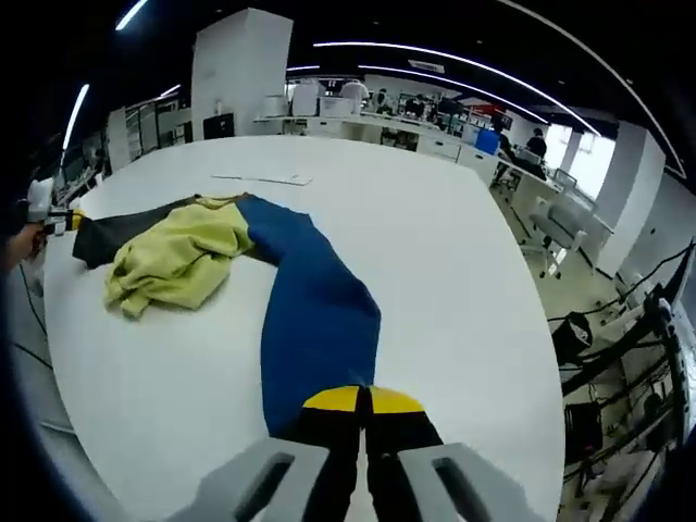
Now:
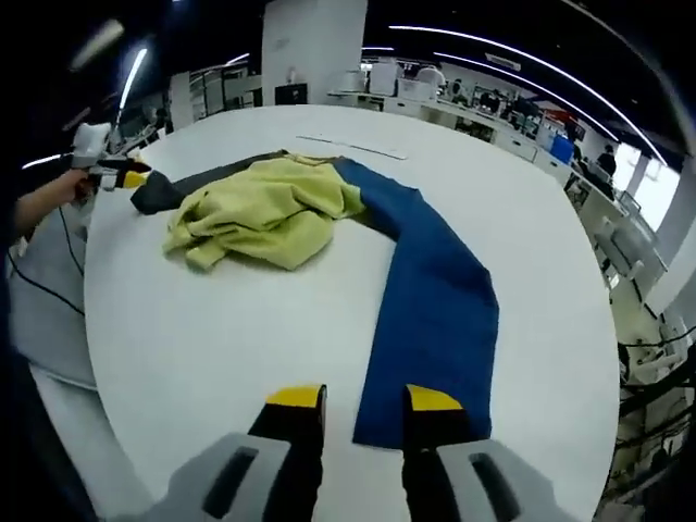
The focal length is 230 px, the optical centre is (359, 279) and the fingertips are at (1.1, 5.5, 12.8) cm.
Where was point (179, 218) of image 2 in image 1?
[112, 273]
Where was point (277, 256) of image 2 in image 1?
[183, 299]
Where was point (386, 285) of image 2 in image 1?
[267, 311]
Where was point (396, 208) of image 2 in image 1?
[280, 238]
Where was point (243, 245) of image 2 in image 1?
[159, 293]
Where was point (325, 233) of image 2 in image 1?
[221, 272]
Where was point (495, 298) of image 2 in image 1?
[377, 307]
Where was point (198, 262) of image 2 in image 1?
[130, 311]
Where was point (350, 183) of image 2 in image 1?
[246, 221]
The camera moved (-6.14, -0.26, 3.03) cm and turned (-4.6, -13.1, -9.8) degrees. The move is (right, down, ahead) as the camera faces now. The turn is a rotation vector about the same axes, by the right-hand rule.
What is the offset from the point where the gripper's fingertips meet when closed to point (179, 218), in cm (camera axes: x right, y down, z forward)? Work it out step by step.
Match in image 1: (112, 273)
Lens distortion: too large to triangulate
Depth by eye ≈ 18.2 cm
Right of the camera ≈ -19.0 cm
Down from the camera ≈ -6.5 cm
From the fingertips = (right, down, depth) − fingertips = (-19.0, -6.5, 18.2) − (1.1, 5.5, 12.8) = (-20.1, -12.0, 5.4) cm
Between the fingers? no
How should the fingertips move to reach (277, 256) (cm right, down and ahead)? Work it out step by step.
Match in image 1: (183, 299)
Lens distortion: too large to triangulate
Depth by eye ≈ 18.9 cm
Right of the camera ≈ -7.1 cm
Down from the camera ≈ -2.0 cm
From the fingertips = (right, down, depth) − fingertips = (-7.1, -2.0, 18.9) − (1.1, 5.5, 12.8) = (-8.2, -7.5, 6.1) cm
Between the fingers? no
